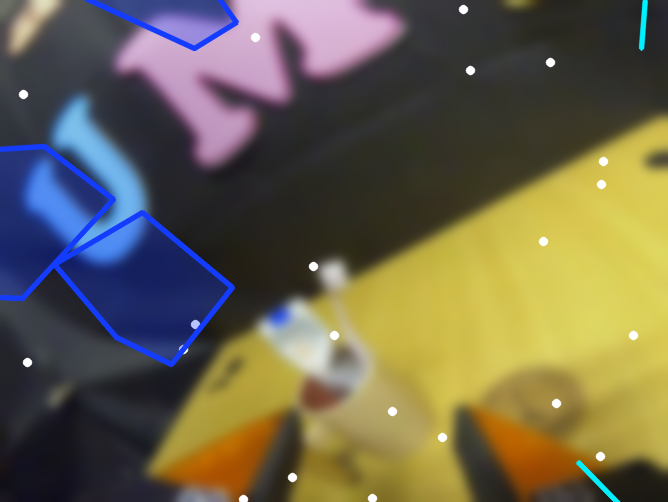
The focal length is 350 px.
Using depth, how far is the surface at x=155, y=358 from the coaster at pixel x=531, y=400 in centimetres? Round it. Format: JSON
{"value_cm": 79}
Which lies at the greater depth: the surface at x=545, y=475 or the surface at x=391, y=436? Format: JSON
{"value": "surface at x=391, y=436"}
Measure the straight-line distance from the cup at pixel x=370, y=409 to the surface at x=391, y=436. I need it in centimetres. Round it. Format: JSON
{"value_cm": 4}
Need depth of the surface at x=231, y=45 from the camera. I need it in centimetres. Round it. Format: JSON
{"value_cm": 39}
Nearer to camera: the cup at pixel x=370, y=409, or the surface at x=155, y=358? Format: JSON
{"value": "cup at pixel x=370, y=409"}
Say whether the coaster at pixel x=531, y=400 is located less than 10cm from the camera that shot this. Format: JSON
{"value": false}
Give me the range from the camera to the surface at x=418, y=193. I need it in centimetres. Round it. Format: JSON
{"value_cm": 52}
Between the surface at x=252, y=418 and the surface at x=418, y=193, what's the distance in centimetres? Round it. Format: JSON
{"value_cm": 46}
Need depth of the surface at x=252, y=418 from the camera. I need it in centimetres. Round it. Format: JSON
{"value_cm": 43}
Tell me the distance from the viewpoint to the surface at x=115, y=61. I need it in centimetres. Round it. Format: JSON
{"value_cm": 39}
